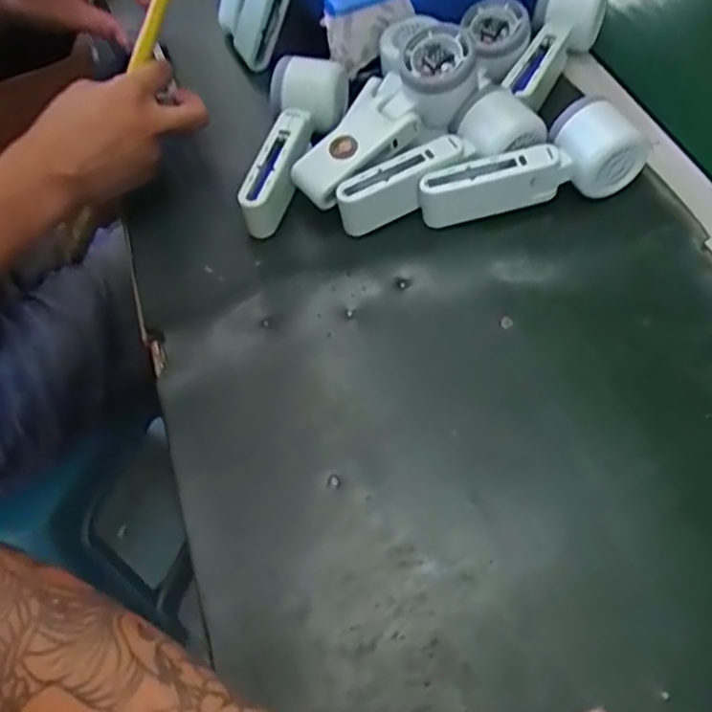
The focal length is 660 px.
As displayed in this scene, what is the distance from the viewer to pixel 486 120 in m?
0.512

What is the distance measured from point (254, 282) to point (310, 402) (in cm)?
11.4

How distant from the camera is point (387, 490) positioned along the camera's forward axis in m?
0.408

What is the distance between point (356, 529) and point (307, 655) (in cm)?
7.3

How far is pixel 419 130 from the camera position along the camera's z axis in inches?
20.38

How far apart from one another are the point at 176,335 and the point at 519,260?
25.3cm

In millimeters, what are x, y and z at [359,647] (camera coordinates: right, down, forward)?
(2, 156, 356)

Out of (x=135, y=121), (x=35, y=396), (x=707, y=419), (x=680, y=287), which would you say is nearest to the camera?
(x=707, y=419)

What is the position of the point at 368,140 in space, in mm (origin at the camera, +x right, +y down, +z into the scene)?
(10, -166, 511)

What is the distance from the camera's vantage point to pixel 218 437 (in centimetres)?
42.2

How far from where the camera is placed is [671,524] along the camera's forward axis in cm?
37.9

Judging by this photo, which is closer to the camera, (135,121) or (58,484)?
(135,121)

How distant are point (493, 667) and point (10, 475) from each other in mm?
540

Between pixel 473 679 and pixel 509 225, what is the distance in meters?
0.320

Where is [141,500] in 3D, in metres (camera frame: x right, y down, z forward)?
(-0.375, 0.251, 1.159)

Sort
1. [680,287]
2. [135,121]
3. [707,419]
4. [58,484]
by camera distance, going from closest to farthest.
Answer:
[707,419] → [680,287] → [135,121] → [58,484]

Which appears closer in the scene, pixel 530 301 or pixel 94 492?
pixel 530 301

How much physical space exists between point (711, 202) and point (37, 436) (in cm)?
63.4

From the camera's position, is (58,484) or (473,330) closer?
(473,330)

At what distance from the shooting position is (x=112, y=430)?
705mm

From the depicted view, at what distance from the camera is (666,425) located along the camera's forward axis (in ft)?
1.356

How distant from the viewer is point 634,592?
36.0 cm

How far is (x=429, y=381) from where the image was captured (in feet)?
1.448
